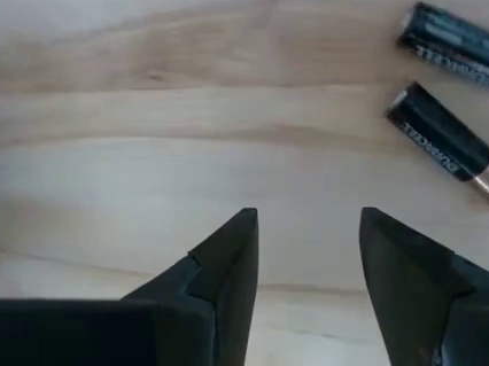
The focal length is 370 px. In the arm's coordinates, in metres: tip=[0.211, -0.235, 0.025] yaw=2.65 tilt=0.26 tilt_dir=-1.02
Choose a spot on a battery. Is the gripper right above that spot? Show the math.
Battery: at (456, 45)
Where the gripper would land: (318, 194)
Gap right in the image ≈ 0.039 m
Gap up in the image ≈ 0.050 m
Image right, in the arm's axes = (cos(yaw), sin(yaw)) = (cos(2.65), sin(2.65)) = (-0.882, 0.472)
Image up, in the arm's axes = (-sin(yaw), cos(yaw)) = (-0.472, -0.882)
Move = gap right × image right + gap up × image up = 0.039 × (-0.882, 0.472) + 0.050 × (-0.472, -0.882) = (-0.058, -0.026) m
Goal = tip + move = (0.211, -0.235) + (-0.058, -0.026) = (0.153, -0.261) m
Distance to move = √((-0.058)² + (-0.026)²) = 0.064 m
Lined up (within 0.02 m)? 0.064 ≥ 0.02, so no
